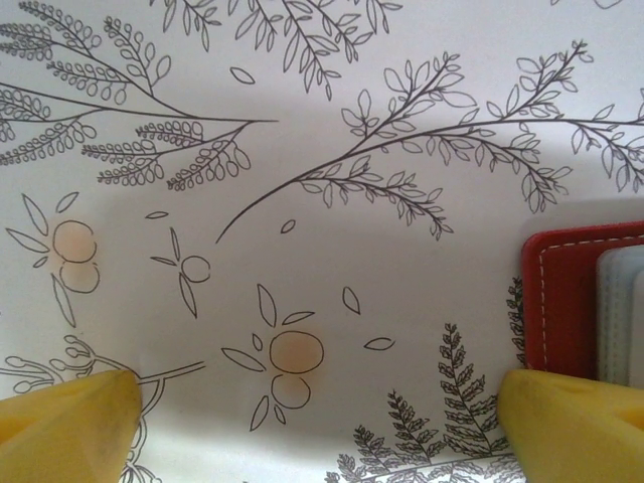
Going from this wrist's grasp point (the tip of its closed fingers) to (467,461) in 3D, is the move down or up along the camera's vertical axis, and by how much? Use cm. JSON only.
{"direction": "down", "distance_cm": 1.9}

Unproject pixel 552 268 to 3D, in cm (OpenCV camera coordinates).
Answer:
(4.9, 0.6, 8.4)

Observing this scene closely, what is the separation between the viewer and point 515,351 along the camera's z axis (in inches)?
3.55

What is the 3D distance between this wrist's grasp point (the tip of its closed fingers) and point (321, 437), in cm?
1.4

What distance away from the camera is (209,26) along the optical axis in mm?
83

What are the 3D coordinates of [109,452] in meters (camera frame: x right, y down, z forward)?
(-0.046, 0.044, 0.082)

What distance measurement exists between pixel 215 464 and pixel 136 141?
81mm

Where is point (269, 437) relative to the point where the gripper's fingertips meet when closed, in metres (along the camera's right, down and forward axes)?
(-0.016, 0.014, 0.002)

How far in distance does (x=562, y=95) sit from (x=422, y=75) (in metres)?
0.030

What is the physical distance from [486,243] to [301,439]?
6.4cm

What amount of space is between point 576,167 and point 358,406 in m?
0.073

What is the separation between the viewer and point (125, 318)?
3.67 inches

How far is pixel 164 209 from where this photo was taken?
89 millimetres

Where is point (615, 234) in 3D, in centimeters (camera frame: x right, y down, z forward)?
(6.2, -0.2, 8.2)

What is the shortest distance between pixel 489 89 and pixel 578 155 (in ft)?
0.078

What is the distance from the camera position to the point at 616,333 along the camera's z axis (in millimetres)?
79

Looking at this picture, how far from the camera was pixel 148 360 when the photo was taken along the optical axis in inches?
3.72

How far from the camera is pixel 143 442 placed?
0.321ft

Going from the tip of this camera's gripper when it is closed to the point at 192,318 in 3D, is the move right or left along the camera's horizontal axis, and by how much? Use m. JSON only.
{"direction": "left", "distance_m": 0.033}

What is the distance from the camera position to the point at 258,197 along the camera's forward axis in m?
0.088

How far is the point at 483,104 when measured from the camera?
0.083 m

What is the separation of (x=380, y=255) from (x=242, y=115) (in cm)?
4.3
